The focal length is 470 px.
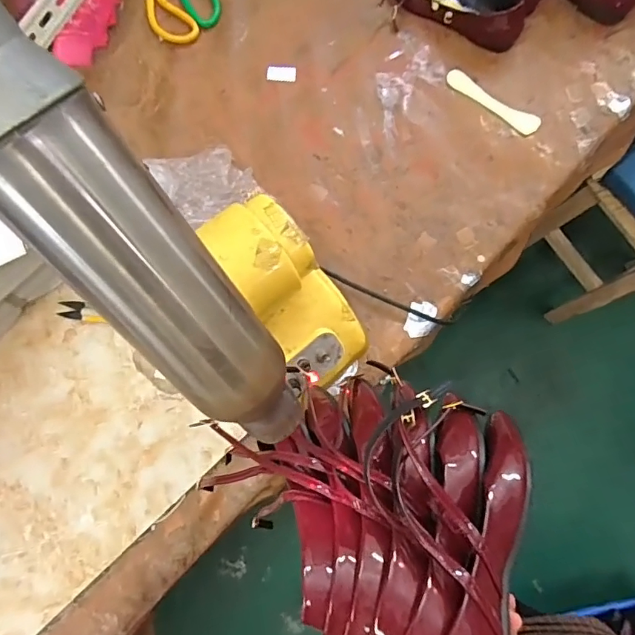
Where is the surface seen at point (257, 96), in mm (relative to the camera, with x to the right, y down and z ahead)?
(-87, -318, 678)

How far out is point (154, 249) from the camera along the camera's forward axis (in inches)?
8.00

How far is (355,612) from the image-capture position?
0.290 m

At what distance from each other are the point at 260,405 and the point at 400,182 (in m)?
0.485

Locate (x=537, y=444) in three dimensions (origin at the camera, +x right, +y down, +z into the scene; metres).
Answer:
(0.661, 0.381, 1.413)

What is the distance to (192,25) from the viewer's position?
69.3 centimetres

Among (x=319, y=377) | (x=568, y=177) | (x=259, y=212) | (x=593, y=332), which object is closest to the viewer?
(x=259, y=212)

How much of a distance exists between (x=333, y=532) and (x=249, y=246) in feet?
0.790

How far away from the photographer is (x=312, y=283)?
0.525m

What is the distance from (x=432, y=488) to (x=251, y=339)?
0.172 m

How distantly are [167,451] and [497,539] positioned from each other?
399mm

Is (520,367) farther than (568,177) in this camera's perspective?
Yes

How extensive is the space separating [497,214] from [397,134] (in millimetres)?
178

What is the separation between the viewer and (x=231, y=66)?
691mm

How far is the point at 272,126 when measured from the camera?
67.0cm

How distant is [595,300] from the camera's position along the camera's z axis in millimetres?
1048

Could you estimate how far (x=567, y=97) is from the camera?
26.18 inches

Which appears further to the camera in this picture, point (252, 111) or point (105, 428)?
point (252, 111)

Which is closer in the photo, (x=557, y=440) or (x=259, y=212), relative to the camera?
(x=259, y=212)

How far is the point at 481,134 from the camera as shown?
65.9cm

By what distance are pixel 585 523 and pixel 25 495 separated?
1.430 meters

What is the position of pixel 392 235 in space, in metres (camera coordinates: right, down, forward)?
(0.102, -0.112, 0.643)

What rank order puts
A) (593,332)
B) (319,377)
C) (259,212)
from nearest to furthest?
(259,212) → (319,377) → (593,332)
